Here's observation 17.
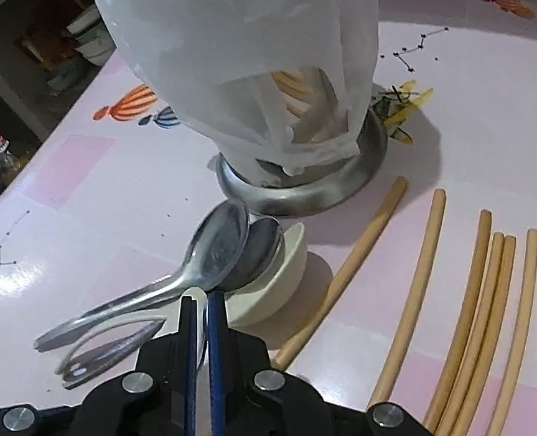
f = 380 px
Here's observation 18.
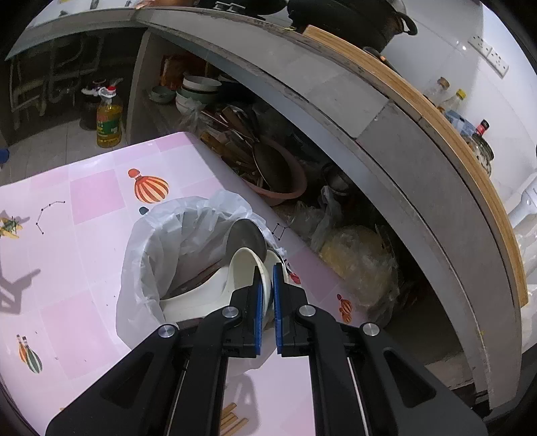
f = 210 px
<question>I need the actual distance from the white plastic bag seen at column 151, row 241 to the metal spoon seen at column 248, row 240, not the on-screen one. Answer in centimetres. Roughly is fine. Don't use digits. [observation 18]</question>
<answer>Six centimetres</answer>
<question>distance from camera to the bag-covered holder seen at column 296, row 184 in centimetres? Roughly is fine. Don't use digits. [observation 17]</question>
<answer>Twenty-two centimetres</answer>
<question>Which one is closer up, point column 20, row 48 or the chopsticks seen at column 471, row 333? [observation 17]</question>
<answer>The chopsticks seen at column 471, row 333</answer>
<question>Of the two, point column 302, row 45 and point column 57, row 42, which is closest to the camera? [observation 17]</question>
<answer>Point column 302, row 45</answer>
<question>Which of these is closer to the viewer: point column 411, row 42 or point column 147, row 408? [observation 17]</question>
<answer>Point column 147, row 408</answer>
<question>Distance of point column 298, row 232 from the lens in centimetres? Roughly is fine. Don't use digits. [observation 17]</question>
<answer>Eighteen centimetres</answer>
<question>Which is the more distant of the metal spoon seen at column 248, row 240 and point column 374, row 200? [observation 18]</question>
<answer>Point column 374, row 200</answer>
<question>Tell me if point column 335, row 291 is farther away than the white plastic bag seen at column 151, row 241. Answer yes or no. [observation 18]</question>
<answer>Yes</answer>
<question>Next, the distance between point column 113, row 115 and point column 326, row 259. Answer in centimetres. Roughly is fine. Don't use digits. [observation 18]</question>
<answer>One hundred fifteen centimetres</answer>
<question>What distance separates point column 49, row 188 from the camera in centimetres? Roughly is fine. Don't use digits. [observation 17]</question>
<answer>Thirty-four centimetres</answer>
